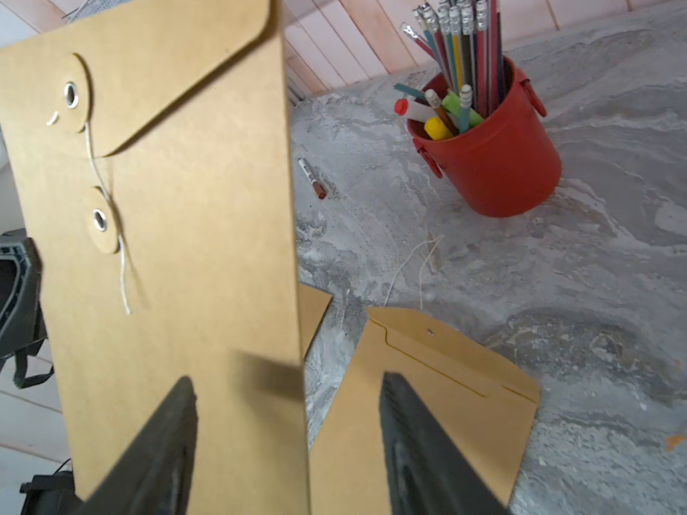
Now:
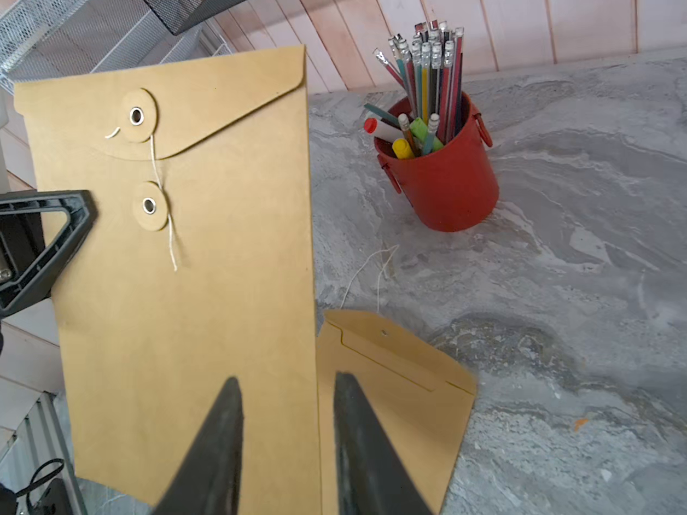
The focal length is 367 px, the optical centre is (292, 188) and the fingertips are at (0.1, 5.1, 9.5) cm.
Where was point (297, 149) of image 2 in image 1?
[270, 135]
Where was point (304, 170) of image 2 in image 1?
[280, 160]
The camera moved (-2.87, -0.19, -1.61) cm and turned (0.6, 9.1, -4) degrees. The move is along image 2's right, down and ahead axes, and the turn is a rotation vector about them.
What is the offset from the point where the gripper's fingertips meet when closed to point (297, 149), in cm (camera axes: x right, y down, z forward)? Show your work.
Same point in image 1: (270, 135)
Lens distortion: small
Without the rotation = (270, 135) rotated by (-0.6, -9.1, 4) degrees = (214, 134)
Parallax in x = 214 − 297 = -83 px
Pixels from centre = 214 − 292 = -78 px
Depth = (focal length × move right − pixels from centre × move ahead) / parallax = (367 × (-2.87) − (-78) × (-1.61)) / (-83) = (-1053.29 − 125.58) / (-83) = -1178.87 / (-83) = 14.2 cm
Right of the camera = (x − centre x) × depth / focal length = (297 − 292) × 14.2 / 367 = 0.2 cm
Down from the camera = (y − centre y) × depth / focal length = (149 − 188) × 14.2 / 367 = -1.5 cm
Offset = (right, down, depth) − fingertips = (0.2, -1.5, 14.2) − (0.1, 5.1, 9.5) = (0.1, -6.6, 4.7) cm
Is that point where the fingertips would close? no
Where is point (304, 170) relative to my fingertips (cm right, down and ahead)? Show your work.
Same point in image 1: (280, 160)
Lens distortion: small
Without the rotation = (280, 160) rotated by (-0.6, -9.1, 4) degrees = (223, 161)
Parallax in x = 223 − 304 = -81 px
Pixels from centre = 223 − 292 = -69 px
Depth = (focal length × move right − pixels from centre × move ahead) / parallax = (367 × (-2.87) − (-69) × (-1.61)) / (-81) = (-1053.29 − 111.09) / (-81) = -1164.38 / (-81) = 14.4 cm
Right of the camera = (x − centre x) × depth / focal length = (304 − 292) × 14.4 / 367 = 0.5 cm
Down from the camera = (y − centre y) × depth / focal length = (170 − 188) × 14.4 / 367 = -0.7 cm
Offset = (right, down, depth) − fingertips = (0.5, -0.7, 14.4) − (0.1, 5.1, 9.5) = (0.4, -5.8, 4.9) cm
Is that point where the fingertips would close? no
